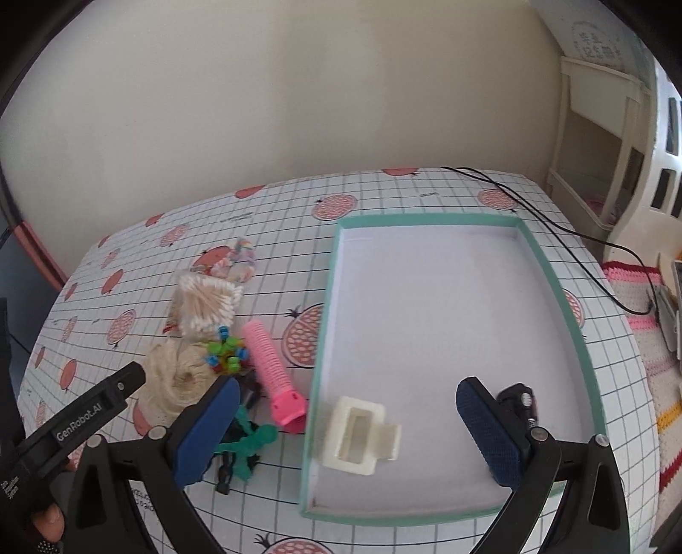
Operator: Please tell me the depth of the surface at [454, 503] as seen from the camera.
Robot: Approx. 13.3cm.
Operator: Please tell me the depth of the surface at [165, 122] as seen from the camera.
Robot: Approx. 39.0cm.
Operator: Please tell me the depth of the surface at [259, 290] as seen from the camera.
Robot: Approx. 29.2cm.
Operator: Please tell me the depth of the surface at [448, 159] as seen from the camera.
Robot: Approx. 45.0cm.
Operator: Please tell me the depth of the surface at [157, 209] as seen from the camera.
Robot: Approx. 57.2cm.
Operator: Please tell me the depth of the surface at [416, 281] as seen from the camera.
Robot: Approx. 26.0cm.
